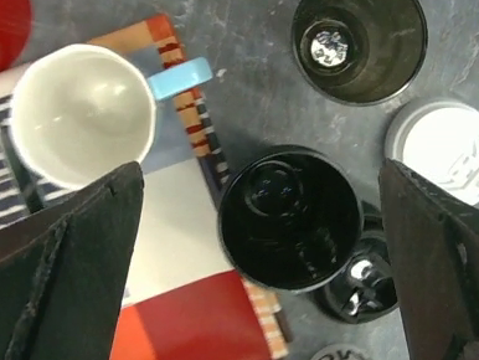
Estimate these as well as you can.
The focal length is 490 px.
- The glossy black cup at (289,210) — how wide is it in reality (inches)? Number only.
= 3.4
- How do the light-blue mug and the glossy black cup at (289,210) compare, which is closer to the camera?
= light-blue mug
